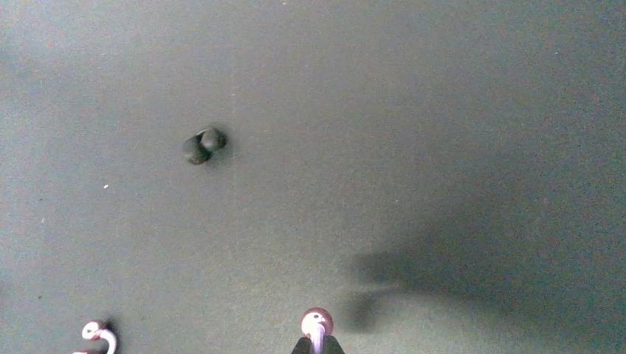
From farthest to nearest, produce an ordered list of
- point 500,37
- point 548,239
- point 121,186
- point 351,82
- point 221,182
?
point 121,186 > point 221,182 > point 351,82 > point 500,37 > point 548,239

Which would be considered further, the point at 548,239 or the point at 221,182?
the point at 221,182

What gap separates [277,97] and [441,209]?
0.353 feet

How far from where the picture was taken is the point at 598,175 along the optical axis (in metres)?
0.112

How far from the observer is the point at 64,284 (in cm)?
24.5

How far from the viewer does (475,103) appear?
0.445ft

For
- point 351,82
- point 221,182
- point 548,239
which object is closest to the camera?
point 548,239

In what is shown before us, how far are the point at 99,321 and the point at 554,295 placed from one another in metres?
0.257

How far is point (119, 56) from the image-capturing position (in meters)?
0.274

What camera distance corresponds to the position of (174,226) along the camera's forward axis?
203 mm

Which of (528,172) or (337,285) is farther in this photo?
(337,285)

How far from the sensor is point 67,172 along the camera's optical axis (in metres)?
0.276

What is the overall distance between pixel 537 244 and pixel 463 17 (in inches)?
4.05

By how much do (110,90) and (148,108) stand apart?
0.059 metres

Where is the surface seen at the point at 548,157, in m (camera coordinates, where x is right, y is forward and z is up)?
(0.091, 0.120, 0.008)

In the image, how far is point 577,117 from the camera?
4.66 inches

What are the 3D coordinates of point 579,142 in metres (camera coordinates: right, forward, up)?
(0.099, 0.117, 0.013)

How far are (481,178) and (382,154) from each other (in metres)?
0.043

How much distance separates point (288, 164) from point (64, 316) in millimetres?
216

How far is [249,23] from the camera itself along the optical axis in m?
0.207

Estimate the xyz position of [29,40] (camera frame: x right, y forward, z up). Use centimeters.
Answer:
(-32.8, 37.1, 16.2)

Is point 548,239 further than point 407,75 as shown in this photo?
No

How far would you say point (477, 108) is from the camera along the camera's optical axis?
0.135 meters
